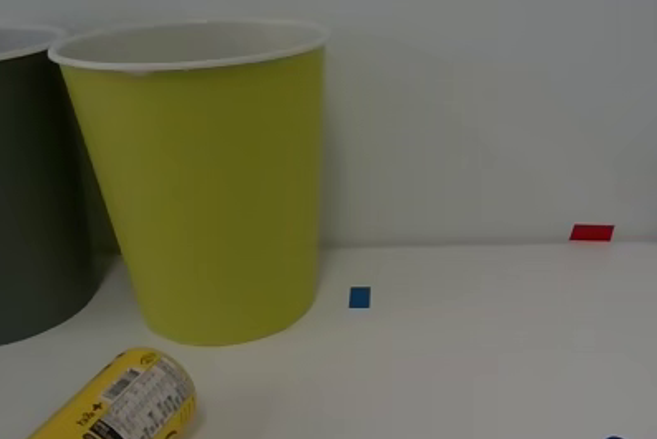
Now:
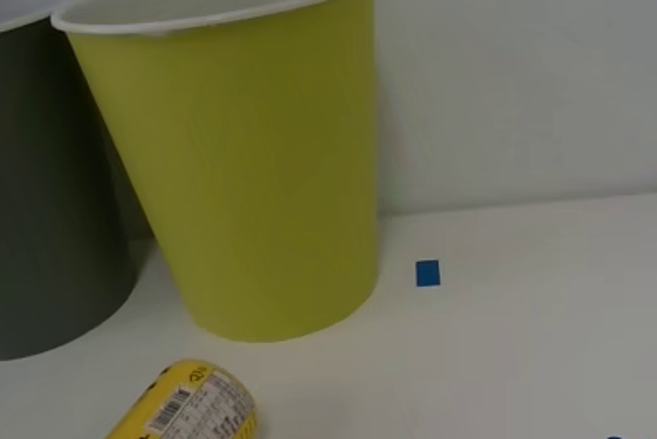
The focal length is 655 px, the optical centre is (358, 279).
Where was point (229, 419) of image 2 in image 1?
[171, 398]
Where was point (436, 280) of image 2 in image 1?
[367, 304]
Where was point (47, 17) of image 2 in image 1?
[44, 50]
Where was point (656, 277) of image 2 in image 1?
[554, 312]
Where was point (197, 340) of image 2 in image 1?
[149, 341]
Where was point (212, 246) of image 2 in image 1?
[170, 255]
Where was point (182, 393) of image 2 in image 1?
[133, 372]
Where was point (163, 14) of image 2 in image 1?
[144, 56]
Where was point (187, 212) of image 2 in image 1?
[150, 225]
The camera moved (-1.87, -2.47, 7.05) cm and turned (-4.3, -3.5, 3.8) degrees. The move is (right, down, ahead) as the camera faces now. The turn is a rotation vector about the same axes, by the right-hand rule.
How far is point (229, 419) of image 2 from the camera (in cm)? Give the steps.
Match in image 1: (171, 398)
Lens distortion: small
With the camera's turn undone = (171, 398) rotated by (4.3, 3.5, -3.8) degrees = (222, 357)
Shift in y = 357 - 419 = -62 px
Pixels from centre = 357 - 279 = 78 px
Depth = (focal length * move down - pixels from centre * move ahead) / shift = (655 * (-2.47) - 78 * 7.05) / (-62) = (-1617.85 - 549.9) / (-62) = -2167.75 / (-62) = 35.0 cm
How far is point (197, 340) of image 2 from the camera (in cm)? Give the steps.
Match in image 1: (149, 341)
Lens distortion: small
With the camera's turn undone = (149, 341) rotated by (4.3, 3.5, -3.8) degrees = (196, 303)
Shift in y = 303 - 340 = -37 px
Pixels from centre = 303 - 279 = 24 px
Depth = (focal length * move down - pixels from centre * move ahead) / shift = (655 * (-2.47) - 24 * 7.05) / (-37) = (-1617.85 - 169.2) / (-37) = -1787.05 / (-37) = 48.3 cm
